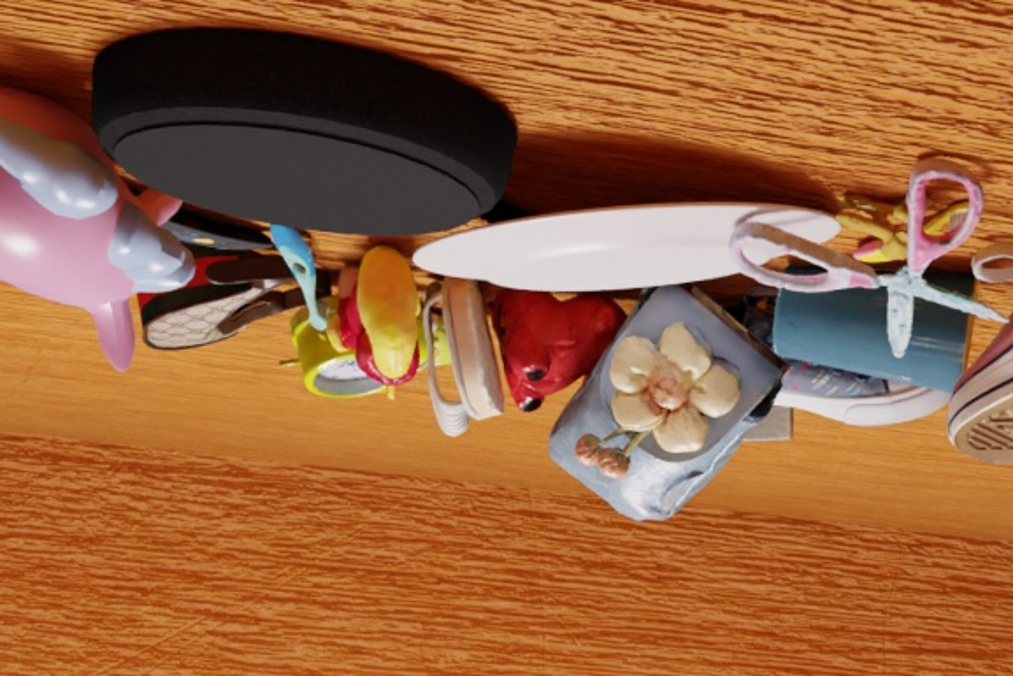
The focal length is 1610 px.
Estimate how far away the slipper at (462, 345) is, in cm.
117.9
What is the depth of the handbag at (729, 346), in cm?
110.7
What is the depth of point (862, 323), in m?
0.978
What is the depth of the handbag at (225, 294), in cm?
117.7
